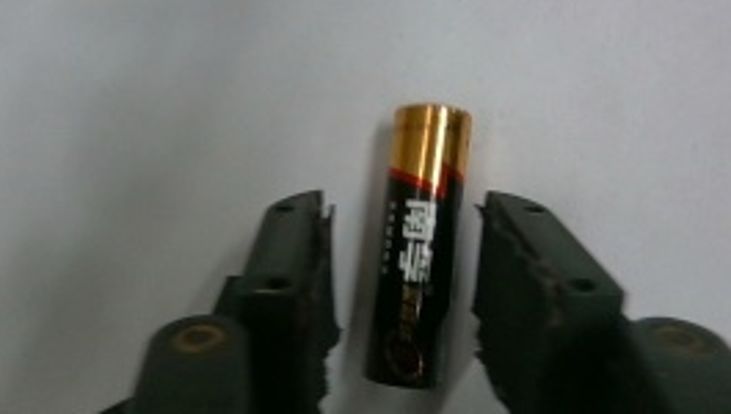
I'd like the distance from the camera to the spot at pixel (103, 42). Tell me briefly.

Close to 12.2 centimeters.

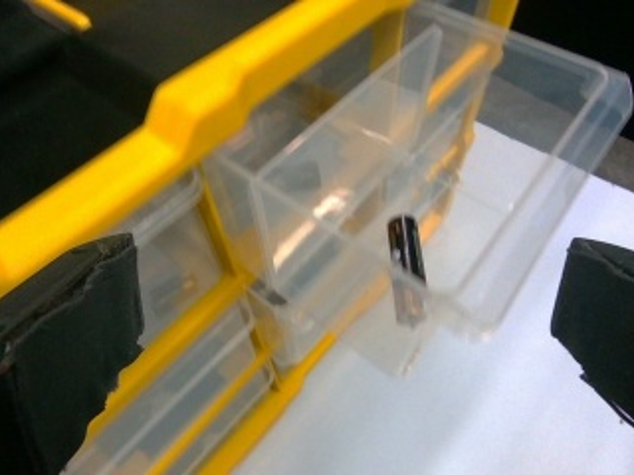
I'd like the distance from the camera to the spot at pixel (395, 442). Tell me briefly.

Close to 35.5 centimeters.

